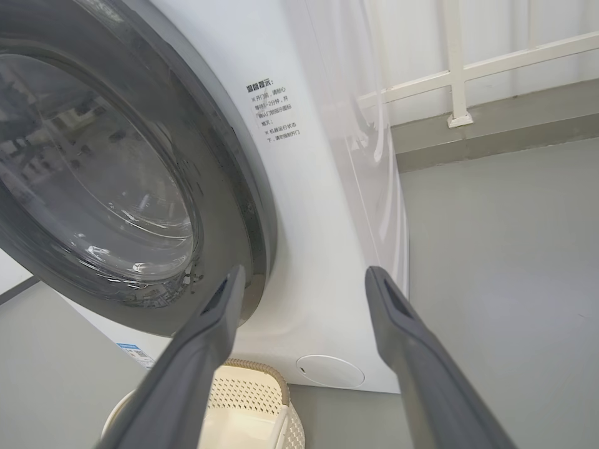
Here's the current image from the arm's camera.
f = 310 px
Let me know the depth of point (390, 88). 91.6 centimetres.
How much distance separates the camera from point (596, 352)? 41.8 centimetres.
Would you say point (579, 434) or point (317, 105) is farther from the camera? Point (579, 434).
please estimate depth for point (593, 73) 86.3 centimetres.
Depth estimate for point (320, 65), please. 24.1 centimetres.
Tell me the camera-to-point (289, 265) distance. 33.4 centimetres.
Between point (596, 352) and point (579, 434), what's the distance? 12.5 centimetres.
